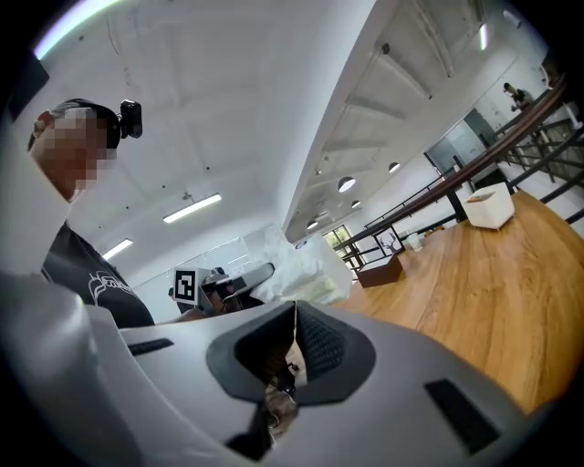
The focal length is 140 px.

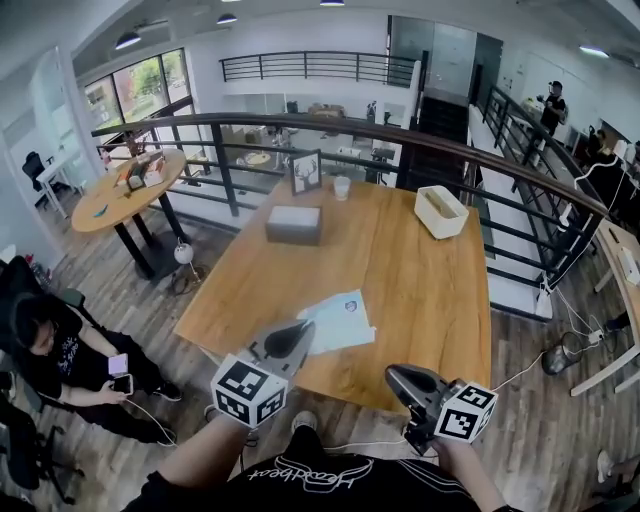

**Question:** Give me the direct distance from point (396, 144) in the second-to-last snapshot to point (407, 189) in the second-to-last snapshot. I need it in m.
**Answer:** 1.92

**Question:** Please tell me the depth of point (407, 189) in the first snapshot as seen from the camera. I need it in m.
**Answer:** 4.69

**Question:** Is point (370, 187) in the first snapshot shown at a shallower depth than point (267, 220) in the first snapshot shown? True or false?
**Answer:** False.

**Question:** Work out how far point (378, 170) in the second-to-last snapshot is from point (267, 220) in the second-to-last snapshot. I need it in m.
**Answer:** 5.56

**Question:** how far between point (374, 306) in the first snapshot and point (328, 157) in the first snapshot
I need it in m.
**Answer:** 4.53

